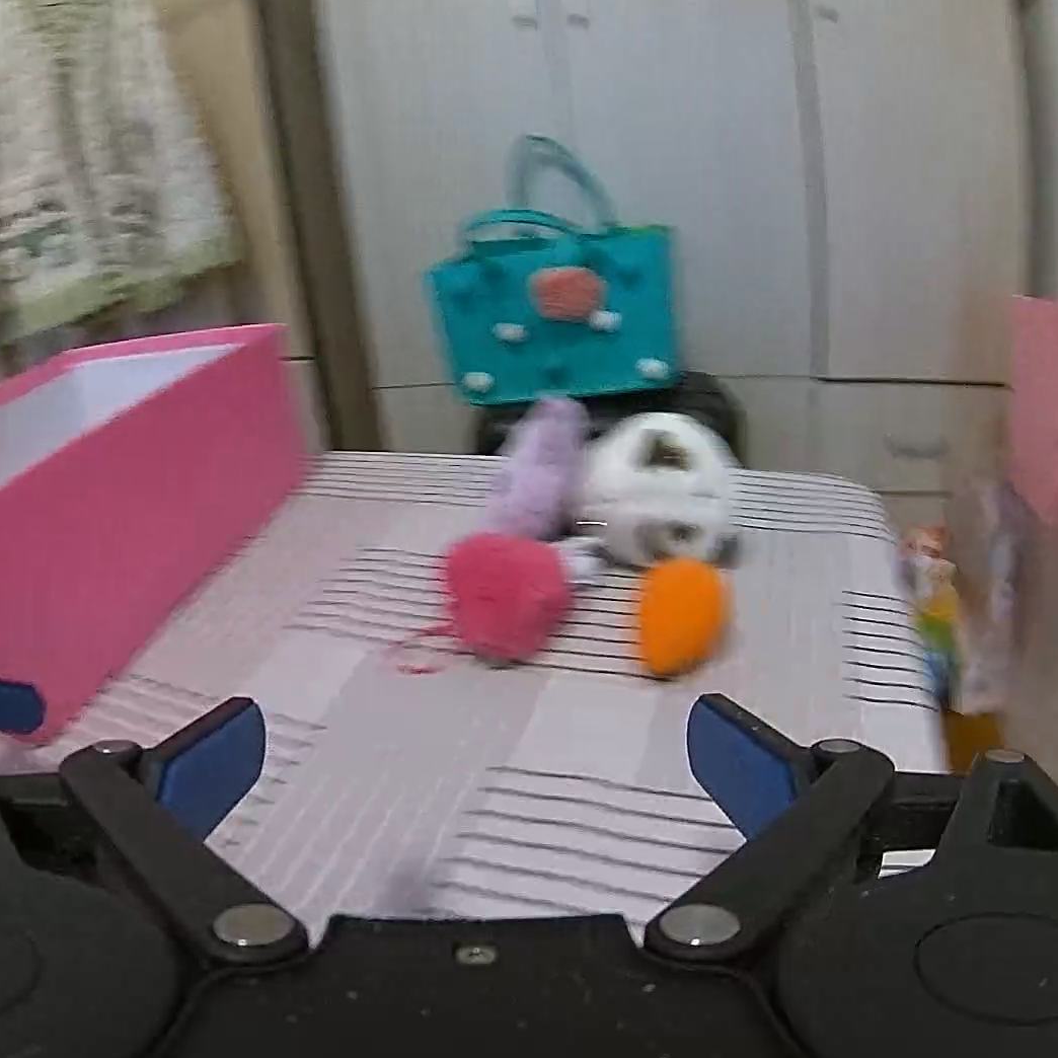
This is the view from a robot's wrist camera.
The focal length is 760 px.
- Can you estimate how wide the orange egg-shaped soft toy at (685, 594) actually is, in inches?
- 1.4 in
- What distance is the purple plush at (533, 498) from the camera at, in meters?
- 0.353 m
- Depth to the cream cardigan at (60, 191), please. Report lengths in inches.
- 35.9 in
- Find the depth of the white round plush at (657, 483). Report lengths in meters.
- 0.325 m
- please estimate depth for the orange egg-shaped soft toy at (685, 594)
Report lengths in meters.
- 0.285 m
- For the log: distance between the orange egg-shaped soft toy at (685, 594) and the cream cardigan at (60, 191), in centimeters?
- 108.2 cm
